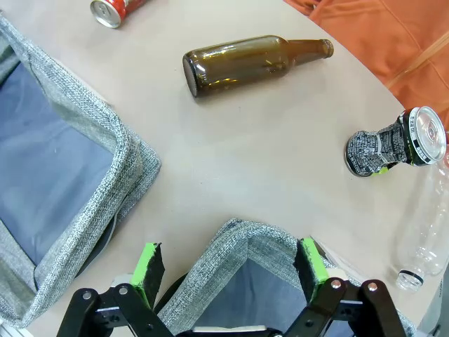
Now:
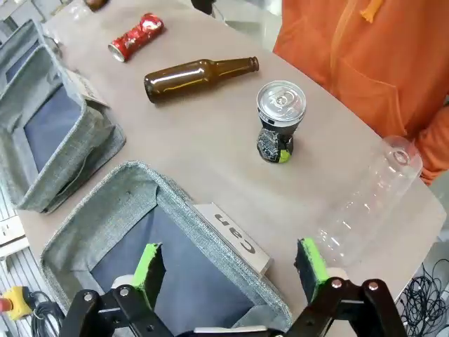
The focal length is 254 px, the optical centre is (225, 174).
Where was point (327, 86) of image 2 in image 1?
[387, 79]
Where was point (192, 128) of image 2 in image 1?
[262, 136]
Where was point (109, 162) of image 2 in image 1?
[141, 203]
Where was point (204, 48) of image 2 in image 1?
[242, 14]
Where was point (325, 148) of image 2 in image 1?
hidden
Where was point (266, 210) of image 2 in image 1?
[361, 232]
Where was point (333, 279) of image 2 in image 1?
on the gripper
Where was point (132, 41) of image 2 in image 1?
out of view
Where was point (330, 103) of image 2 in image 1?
[392, 100]
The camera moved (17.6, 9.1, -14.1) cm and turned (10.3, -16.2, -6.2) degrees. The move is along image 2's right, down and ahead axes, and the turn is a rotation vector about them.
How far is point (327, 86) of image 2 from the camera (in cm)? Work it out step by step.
In image 1: (387, 79)
Lens distortion: too large to triangulate
Depth by eye ≈ 40.4 cm
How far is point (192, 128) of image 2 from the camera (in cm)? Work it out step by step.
In image 1: (262, 136)
Lens distortion: small
Corrected for the turn = (262, 136) rotated by (-10.3, 16.2, 6.2) degrees = (342, 190)
Shift in x = 342 - 192 = 150 px
Pixels from centre = 342 - 225 = 117 px
Depth = (focal length · move right - pixels from centre · move ahead) / shift = (254 · 17.6 - 117 · (-14.1)) / 150 = (4470.4 - (-1649.7)) / 150 = 6120.1 / 150 = 40.8 cm
